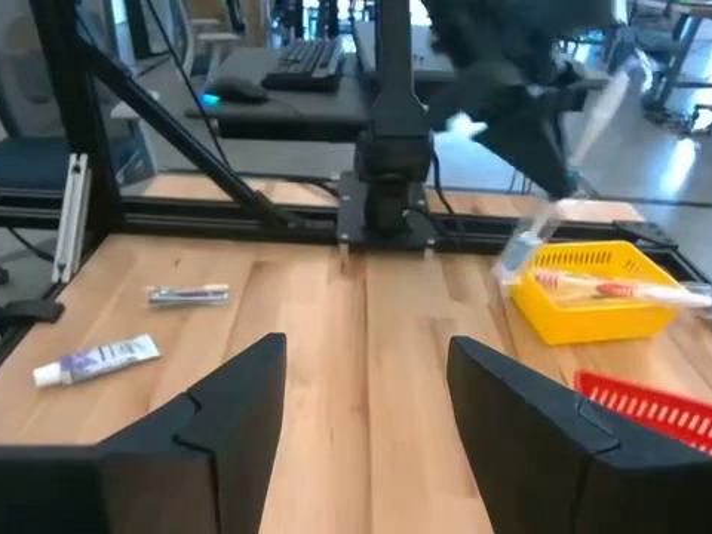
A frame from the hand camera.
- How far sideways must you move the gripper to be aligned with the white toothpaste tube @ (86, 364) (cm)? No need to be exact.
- Probably 22 cm to the left.
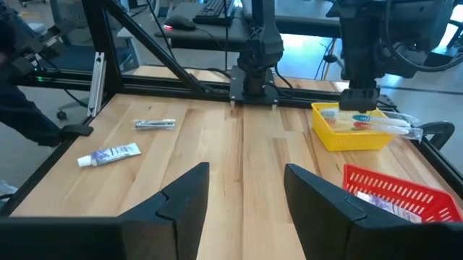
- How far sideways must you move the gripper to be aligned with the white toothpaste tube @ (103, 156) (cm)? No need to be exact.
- Probably 23 cm to the left.
